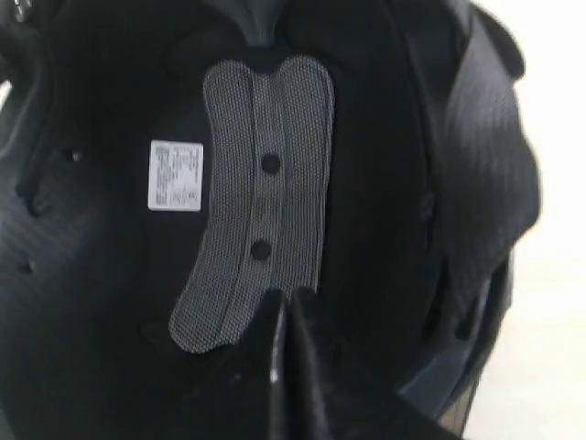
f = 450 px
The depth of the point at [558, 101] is 10 inches.
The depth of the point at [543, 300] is 9 inches.
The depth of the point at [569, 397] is 9 inches.
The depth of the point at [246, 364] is 3 inches.
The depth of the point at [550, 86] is 10 inches.
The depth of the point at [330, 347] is 3 inches.
